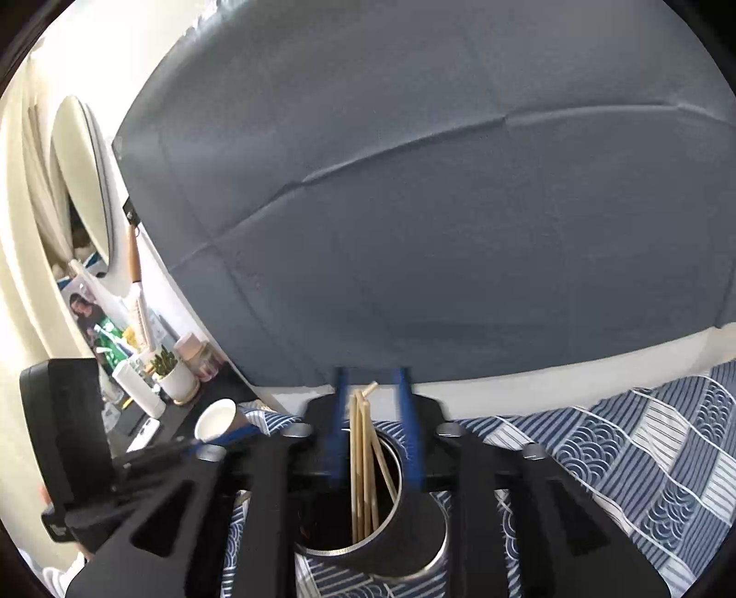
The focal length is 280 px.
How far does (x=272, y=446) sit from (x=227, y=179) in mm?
333

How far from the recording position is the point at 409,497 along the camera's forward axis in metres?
0.139

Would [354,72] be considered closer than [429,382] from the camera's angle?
Yes

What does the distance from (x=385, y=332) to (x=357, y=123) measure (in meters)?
0.249

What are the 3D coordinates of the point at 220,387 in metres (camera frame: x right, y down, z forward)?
(-0.317, 0.175, 0.538)

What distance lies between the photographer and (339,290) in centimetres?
34.4

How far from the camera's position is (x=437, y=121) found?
0.659 ft

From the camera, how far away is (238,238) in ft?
1.136

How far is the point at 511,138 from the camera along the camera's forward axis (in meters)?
0.187

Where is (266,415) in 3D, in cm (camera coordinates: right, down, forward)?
(-18.5, 20.0, 47.1)

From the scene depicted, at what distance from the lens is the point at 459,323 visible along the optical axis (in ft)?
1.046

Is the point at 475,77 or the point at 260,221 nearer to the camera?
the point at 475,77

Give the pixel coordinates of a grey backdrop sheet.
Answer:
[460,207]

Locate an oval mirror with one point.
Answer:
[81, 184]

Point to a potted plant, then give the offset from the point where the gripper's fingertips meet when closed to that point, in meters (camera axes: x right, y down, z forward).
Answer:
(173,375), offset (-0.396, 0.105, 0.340)

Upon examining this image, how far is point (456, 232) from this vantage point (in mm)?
257

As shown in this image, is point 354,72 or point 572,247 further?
point 572,247

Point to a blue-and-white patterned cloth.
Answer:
(644,451)

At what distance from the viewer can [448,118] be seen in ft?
0.644

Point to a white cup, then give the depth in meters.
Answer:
[216,426], 0.401 meters

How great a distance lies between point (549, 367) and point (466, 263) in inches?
7.69

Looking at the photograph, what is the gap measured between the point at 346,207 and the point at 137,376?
0.588 metres
